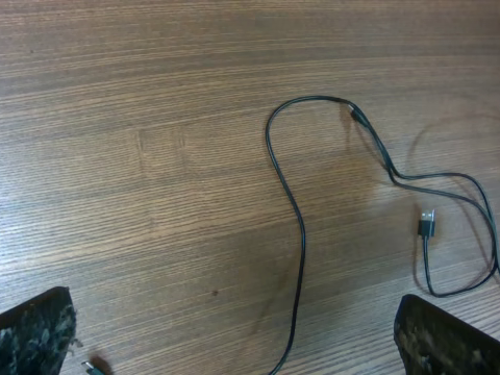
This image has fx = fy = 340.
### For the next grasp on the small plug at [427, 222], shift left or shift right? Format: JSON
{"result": "right"}

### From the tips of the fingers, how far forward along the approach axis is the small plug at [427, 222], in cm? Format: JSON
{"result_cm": 23.3}

